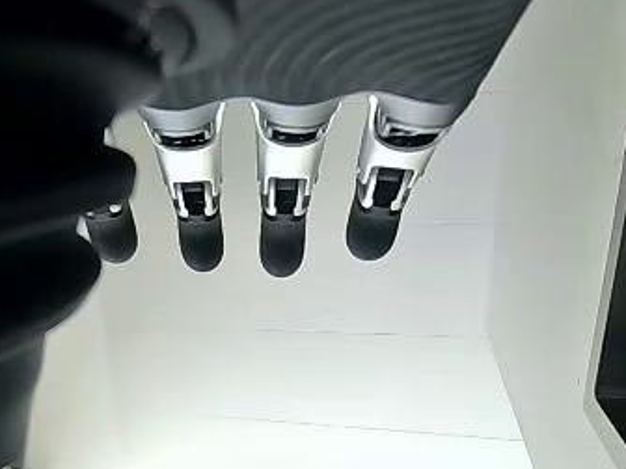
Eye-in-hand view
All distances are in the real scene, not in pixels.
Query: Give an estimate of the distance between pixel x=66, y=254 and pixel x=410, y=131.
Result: I'd say 8 centimeters.
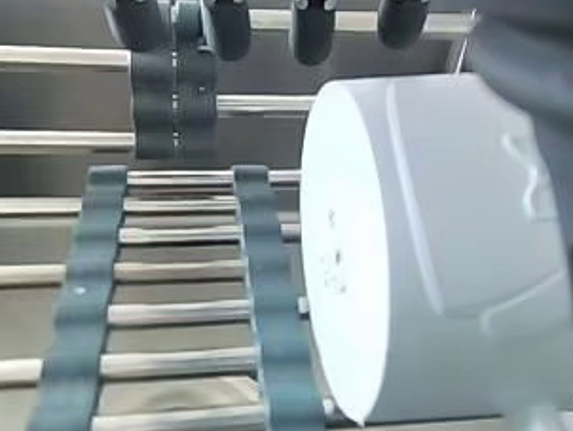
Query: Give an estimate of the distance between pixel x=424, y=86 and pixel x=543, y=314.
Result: I'd say 5 centimeters.
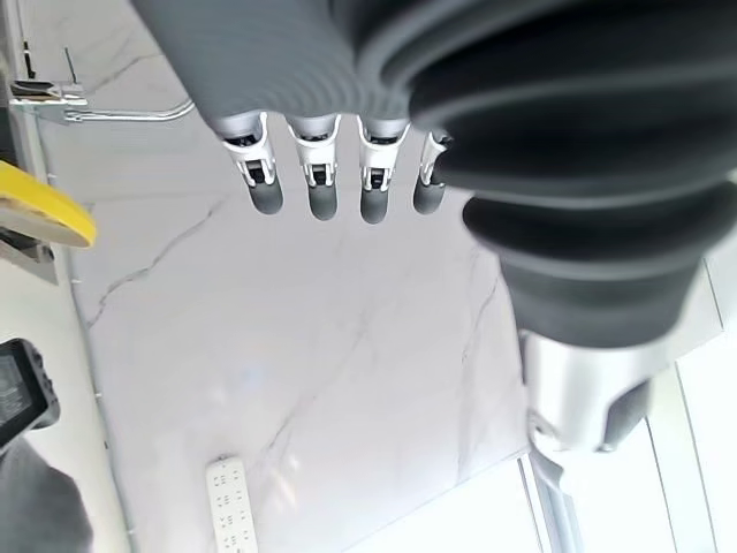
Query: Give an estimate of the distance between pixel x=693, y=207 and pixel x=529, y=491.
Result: I'd say 122 centimeters.
